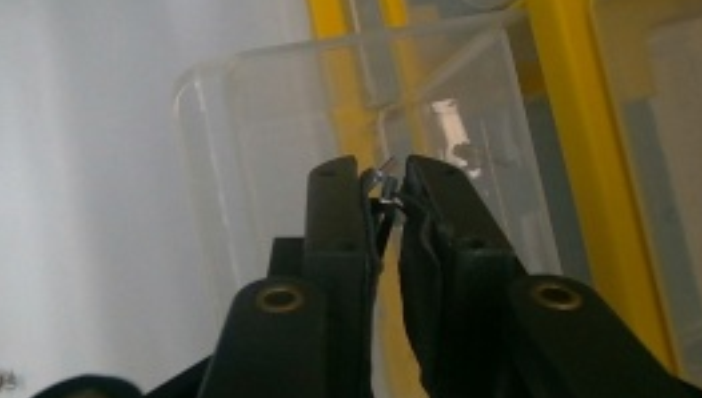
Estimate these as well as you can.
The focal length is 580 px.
farther from viewpoint the surface at [121, 190] vs the surface at [639, 361]: The surface at [121, 190]
Euclidean the surface at [164, 313]–the surface at [201, 14]: 6.4 in
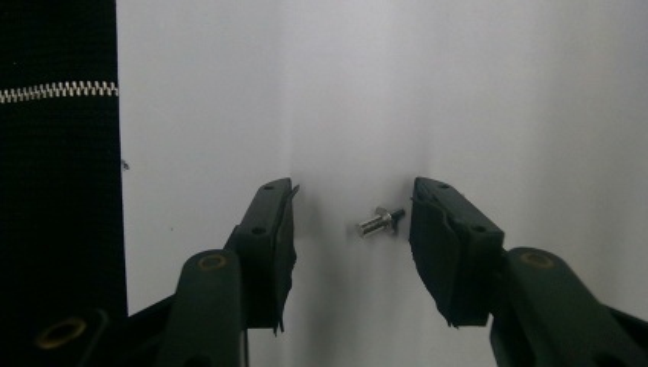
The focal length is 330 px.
farther from viewpoint the surface at [434, 279] vs the surface at [428, 314]: The surface at [428, 314]
Euclidean the small bolt at [378, 222]–the surface at [428, 314]: 1.4 in
